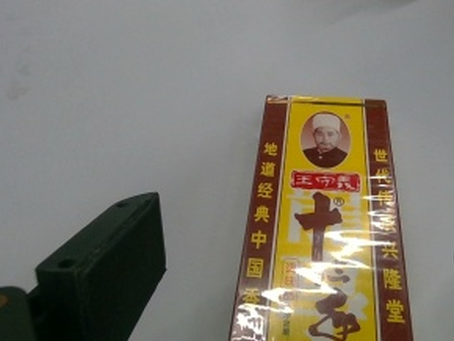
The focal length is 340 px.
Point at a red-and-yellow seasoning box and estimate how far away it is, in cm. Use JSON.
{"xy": [321, 308], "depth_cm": 11.1}
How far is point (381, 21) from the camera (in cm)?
24.0
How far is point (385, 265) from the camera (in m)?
0.12
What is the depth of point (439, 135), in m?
0.18
